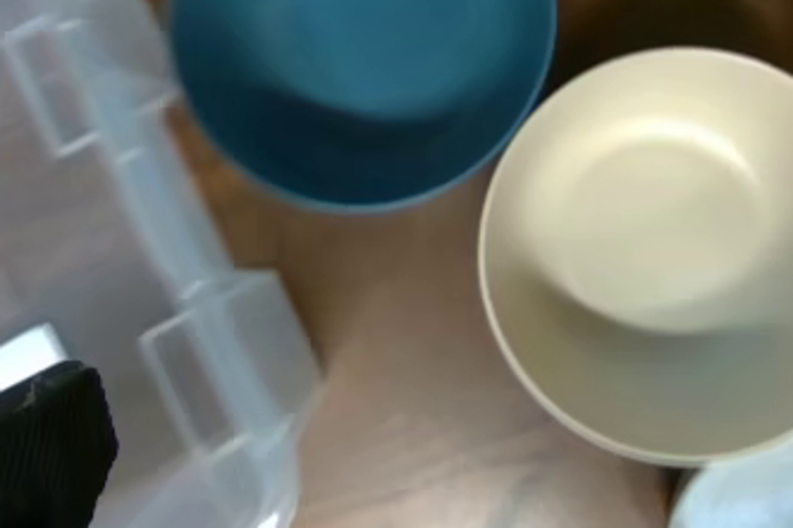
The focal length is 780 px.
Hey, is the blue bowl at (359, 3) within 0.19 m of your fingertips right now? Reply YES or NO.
NO

